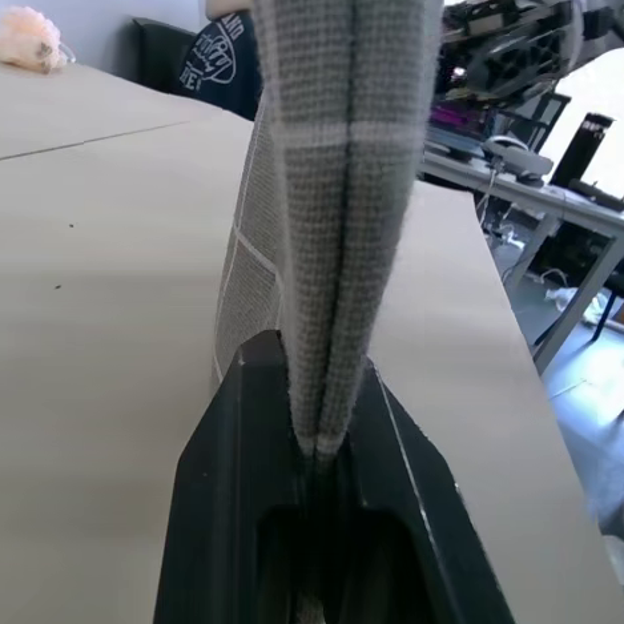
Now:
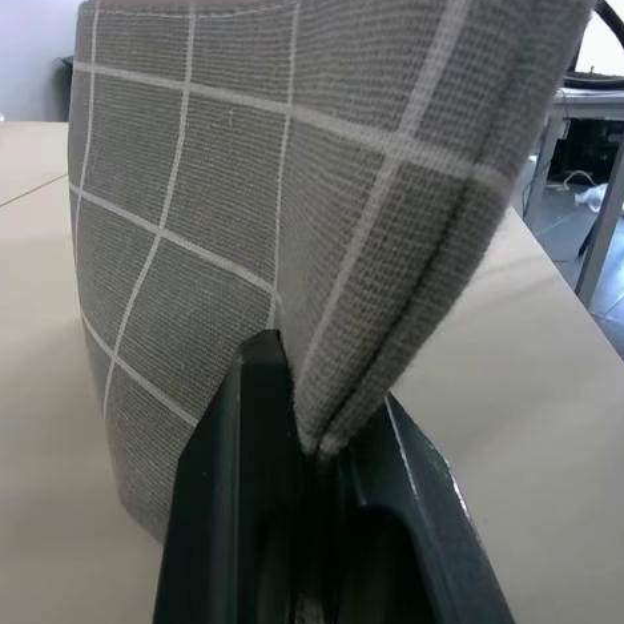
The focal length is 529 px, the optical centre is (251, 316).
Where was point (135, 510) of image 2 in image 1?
hidden
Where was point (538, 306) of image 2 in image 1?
[502, 361]
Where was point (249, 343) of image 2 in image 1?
on the gripper
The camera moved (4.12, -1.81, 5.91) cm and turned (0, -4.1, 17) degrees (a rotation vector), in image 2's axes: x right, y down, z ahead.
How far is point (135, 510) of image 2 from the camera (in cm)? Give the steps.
Match in image 1: hidden, so can't triangulate
Depth by eye ≈ 13.3 cm
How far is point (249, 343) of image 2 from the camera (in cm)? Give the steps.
Match in image 1: it moves with the camera, so can't triangulate
Depth by eye ≈ 7.9 cm
